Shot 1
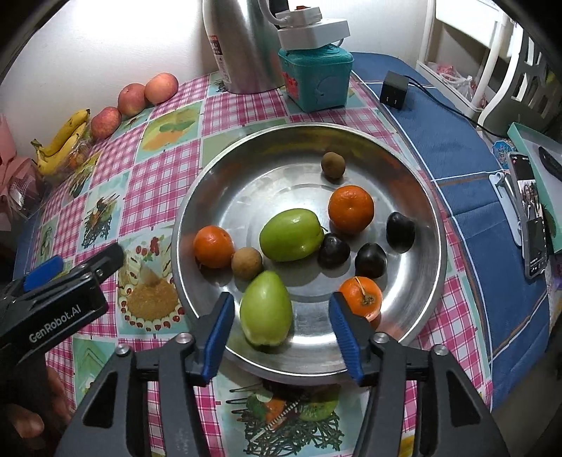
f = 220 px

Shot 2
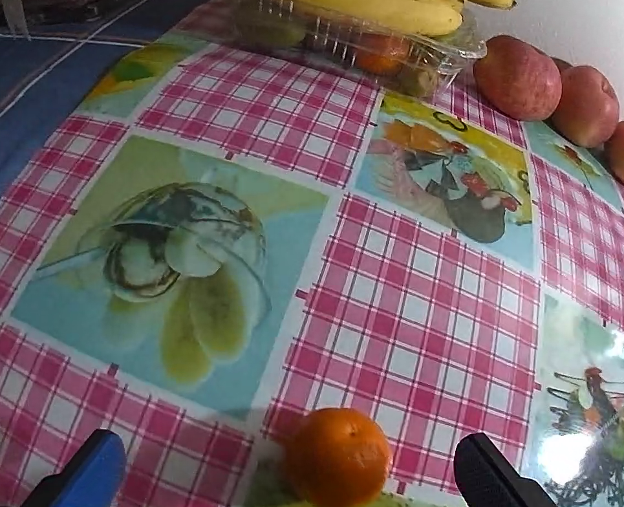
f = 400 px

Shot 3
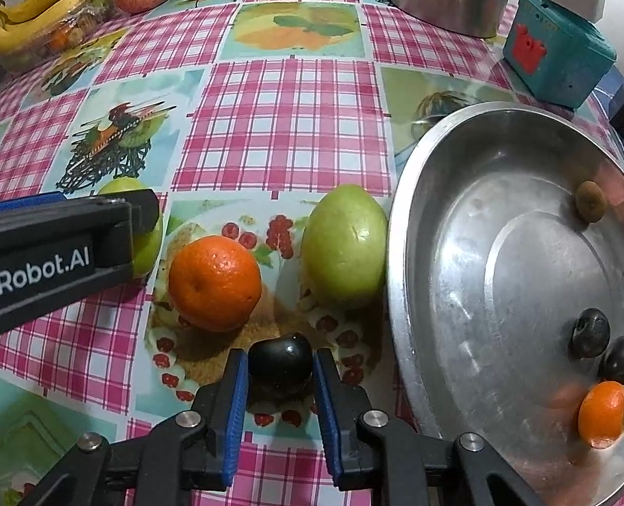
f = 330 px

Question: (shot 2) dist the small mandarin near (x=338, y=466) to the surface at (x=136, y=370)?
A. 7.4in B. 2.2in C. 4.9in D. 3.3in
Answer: D

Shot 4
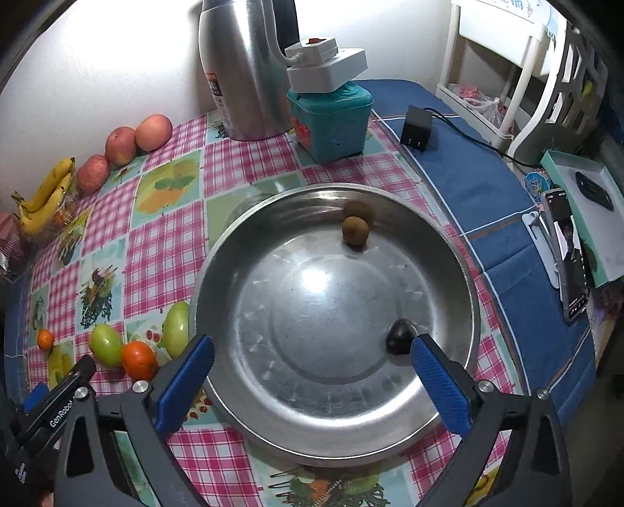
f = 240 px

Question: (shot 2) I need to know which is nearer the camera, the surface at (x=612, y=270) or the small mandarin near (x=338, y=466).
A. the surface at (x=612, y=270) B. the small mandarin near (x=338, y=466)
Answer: B

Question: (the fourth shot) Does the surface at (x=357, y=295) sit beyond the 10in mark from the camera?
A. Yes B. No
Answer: B

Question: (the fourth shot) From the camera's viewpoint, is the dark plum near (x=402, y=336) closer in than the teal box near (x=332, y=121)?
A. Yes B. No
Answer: A

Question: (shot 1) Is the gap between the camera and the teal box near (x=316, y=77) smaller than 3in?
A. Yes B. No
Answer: B

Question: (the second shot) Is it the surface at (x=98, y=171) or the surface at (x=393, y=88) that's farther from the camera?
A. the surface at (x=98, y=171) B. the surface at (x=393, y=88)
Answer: B

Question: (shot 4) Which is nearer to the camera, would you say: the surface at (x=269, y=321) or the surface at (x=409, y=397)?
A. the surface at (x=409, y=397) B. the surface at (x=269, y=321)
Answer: A

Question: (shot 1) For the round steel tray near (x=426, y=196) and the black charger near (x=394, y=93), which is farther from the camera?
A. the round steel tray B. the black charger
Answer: B

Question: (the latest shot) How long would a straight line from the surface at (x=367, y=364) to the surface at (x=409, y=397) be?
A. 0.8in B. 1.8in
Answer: B

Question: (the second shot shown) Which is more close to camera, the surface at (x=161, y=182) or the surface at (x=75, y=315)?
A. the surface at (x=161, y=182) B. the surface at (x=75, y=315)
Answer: B

